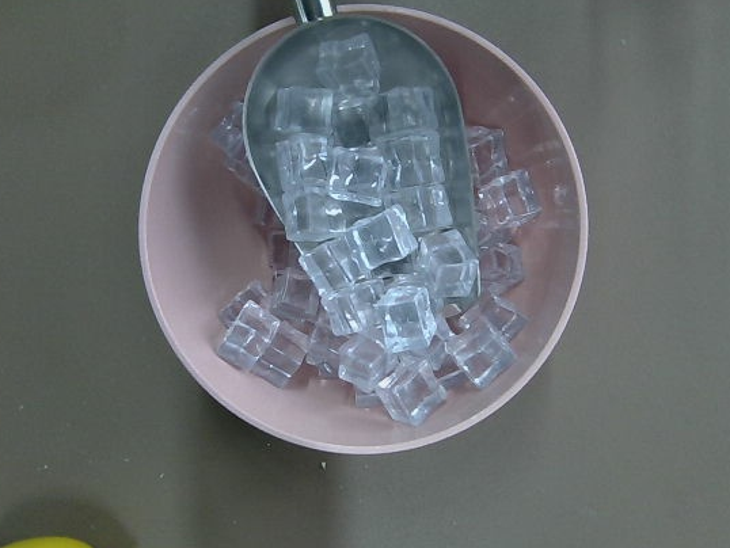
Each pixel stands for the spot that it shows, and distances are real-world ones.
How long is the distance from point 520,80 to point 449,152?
0.143 feet

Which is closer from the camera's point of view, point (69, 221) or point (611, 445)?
point (611, 445)

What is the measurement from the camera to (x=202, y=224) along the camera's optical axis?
32.9 cm

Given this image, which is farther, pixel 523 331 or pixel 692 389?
pixel 692 389

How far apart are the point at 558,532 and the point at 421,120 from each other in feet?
0.821

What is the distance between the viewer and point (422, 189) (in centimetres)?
28.9

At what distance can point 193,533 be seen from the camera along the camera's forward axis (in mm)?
379

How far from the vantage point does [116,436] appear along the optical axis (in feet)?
1.261

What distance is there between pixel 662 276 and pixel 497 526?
6.93 inches

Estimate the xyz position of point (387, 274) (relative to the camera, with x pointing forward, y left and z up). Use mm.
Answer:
(291, -10, 0)

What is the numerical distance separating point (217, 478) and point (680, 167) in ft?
1.085

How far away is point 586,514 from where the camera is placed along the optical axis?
0.362 metres

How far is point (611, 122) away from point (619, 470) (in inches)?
8.01

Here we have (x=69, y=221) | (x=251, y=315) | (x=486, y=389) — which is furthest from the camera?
(x=69, y=221)

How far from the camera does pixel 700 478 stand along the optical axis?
0.359 metres

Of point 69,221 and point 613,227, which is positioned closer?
point 613,227

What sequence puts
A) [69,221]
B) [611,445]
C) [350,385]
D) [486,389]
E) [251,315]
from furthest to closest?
[69,221] → [611,445] → [350,385] → [251,315] → [486,389]

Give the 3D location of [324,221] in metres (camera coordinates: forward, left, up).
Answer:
(0.292, 0.019, 0.024)

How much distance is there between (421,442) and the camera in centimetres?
27.7

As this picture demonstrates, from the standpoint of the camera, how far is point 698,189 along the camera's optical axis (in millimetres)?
363

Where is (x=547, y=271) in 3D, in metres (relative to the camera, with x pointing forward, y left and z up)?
(0.305, -0.089, 0.001)

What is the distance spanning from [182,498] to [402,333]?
0.193 metres

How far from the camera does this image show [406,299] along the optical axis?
286 millimetres
